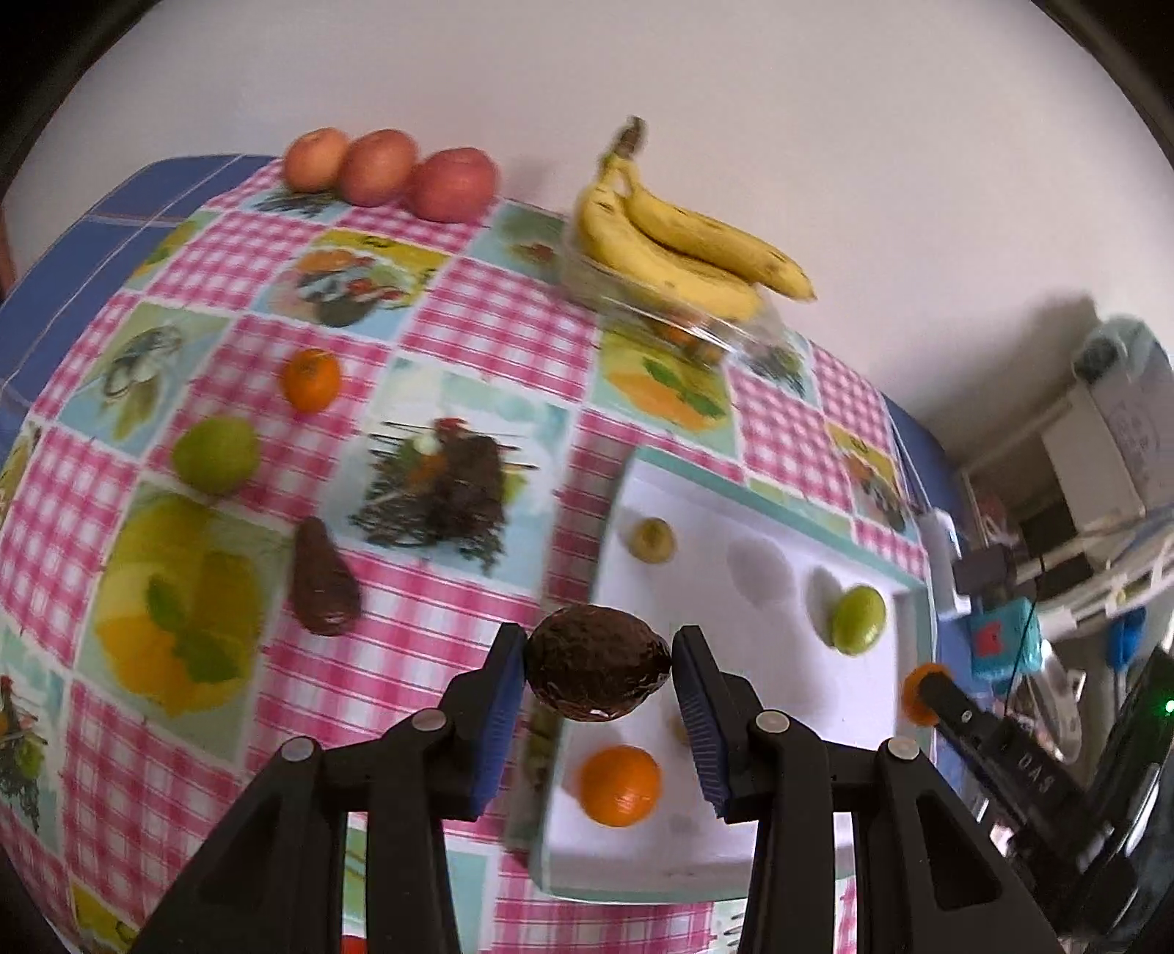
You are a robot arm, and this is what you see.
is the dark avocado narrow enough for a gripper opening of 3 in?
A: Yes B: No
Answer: A: Yes
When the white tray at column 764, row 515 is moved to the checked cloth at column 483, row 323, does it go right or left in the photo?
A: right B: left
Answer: B: left
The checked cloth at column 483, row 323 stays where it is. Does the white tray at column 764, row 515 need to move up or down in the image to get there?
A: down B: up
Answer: B: up
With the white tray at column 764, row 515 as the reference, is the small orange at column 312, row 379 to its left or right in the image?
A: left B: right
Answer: A: left
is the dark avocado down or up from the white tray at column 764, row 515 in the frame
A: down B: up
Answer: A: down
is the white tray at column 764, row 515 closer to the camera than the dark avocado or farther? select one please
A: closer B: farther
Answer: B: farther
